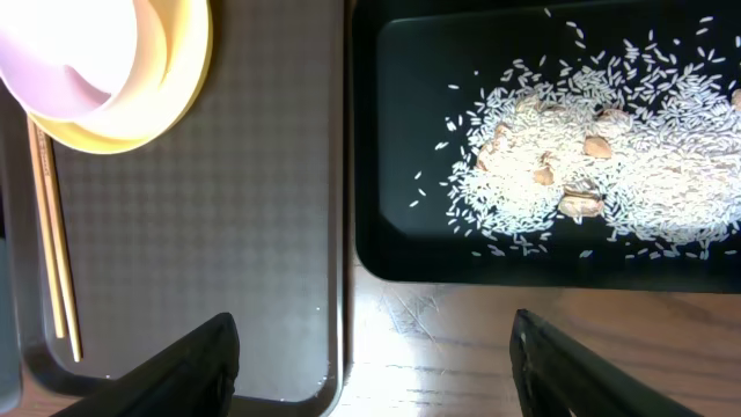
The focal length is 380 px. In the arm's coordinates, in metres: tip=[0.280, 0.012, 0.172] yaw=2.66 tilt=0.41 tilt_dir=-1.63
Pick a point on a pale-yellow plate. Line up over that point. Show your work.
Pale-yellow plate: pixel (178, 93)
Going straight down, the gripper lands at: (411, 240)
Gap right in the picture ≈ -0.181 m
Gap up in the picture ≈ 0.111 m
Picture right, in the arm's axes = (cos(yaw), sin(yaw)) = (cos(2.66), sin(2.66)) = (-0.886, 0.463)
Picture up, in the arm's axes = (-sin(yaw), cos(yaw)) = (-0.463, -0.886)
Move = gap right · picture right + gap up · picture up = -0.181 · (-0.886, 0.463) + 0.111 · (-0.463, -0.886) = (0.109, -0.182) m
Target = tip + move = (0.280, 0.012) + (0.109, -0.182) = (0.389, -0.170) m
Distance to move = √(0.109² + (-0.182)²) = 0.212 m
Lined up to begin with (within 0.02 m)? 0.212 ≥ 0.02, so no
